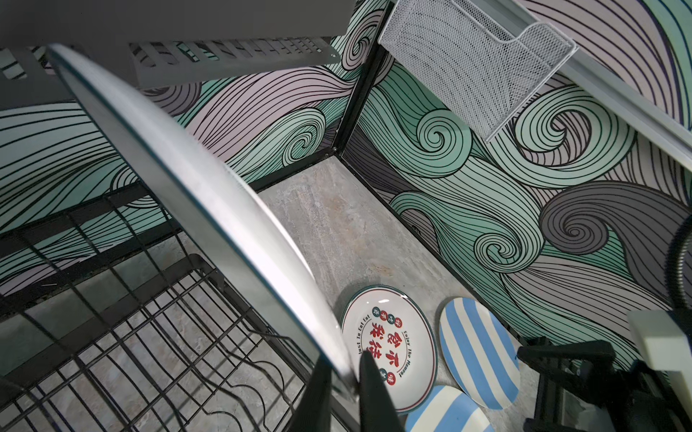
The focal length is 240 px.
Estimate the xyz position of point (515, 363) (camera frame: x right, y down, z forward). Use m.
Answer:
(0.376, 0.289, 0.522)

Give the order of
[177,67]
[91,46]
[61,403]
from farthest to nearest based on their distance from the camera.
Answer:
1. [61,403]
2. [177,67]
3. [91,46]

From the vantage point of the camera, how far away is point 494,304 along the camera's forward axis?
0.66 metres

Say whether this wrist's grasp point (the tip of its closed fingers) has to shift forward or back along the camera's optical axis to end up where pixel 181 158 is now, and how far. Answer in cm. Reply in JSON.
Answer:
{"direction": "back", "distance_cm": 3.3}

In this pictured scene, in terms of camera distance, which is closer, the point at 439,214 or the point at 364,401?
the point at 364,401

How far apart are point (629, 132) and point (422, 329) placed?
461mm

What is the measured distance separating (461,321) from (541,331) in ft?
0.87

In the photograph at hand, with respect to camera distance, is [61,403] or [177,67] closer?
[177,67]

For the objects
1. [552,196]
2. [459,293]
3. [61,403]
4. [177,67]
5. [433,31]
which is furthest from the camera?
[459,293]

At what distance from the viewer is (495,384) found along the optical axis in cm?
48.1

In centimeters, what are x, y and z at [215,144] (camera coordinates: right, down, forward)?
(-21.5, -12.2, 41.5)

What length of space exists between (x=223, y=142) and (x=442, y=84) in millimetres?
407

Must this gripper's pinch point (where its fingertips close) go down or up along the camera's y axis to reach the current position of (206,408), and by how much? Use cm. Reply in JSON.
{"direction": "down", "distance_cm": 17.9}

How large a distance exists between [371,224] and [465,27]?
0.39 meters

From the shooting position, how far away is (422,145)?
602 millimetres

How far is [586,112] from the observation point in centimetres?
40.4

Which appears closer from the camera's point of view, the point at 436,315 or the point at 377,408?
the point at 377,408

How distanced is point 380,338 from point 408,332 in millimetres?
65

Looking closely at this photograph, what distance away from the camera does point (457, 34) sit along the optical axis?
404 millimetres

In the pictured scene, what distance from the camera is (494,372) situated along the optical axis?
495 millimetres

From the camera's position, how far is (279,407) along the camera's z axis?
0.34 metres

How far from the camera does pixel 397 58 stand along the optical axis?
1.552 ft

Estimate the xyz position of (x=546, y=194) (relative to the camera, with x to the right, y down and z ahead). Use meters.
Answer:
(0.414, -0.050, 0.489)

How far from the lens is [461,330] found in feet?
1.71

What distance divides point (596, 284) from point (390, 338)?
1.475 ft

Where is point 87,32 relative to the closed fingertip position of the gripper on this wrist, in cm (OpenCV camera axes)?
(-10.8, -12.5, 0.7)

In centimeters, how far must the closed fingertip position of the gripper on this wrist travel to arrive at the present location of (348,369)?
1.8
